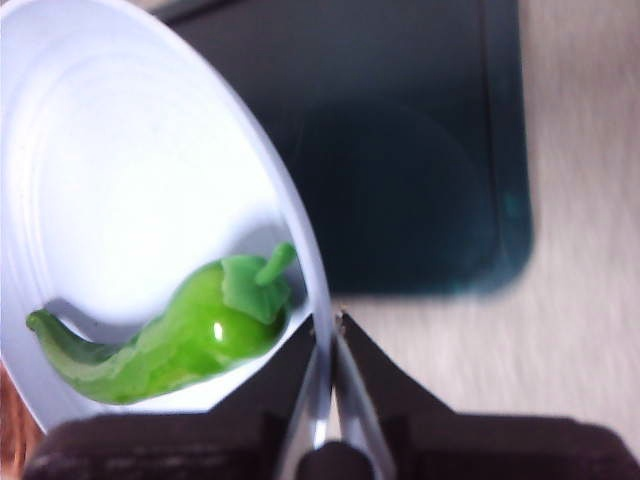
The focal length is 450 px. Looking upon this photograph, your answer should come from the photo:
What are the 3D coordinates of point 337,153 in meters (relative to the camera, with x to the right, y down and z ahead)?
(0.005, -0.041, 0.218)

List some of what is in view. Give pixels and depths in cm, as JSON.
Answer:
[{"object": "pepper", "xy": [169, 340], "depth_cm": 13.2}]

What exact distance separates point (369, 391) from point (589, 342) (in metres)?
0.131

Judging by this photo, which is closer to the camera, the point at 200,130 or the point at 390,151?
the point at 200,130

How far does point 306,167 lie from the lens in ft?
0.745

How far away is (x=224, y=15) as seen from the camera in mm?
241

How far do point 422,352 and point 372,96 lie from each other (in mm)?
121

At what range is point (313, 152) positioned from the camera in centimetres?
22.4

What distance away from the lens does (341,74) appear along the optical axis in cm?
21.3

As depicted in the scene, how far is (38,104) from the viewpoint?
0.573 ft

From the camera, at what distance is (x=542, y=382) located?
18.7 centimetres

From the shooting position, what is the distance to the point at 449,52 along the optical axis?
0.616 feet

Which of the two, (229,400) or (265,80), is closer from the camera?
(229,400)

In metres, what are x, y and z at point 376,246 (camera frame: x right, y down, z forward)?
(0.023, 0.004, 0.213)

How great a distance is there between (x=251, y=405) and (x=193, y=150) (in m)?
0.095

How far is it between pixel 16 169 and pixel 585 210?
23.1cm

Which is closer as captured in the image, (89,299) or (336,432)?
(89,299)

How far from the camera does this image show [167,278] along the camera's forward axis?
0.559 ft
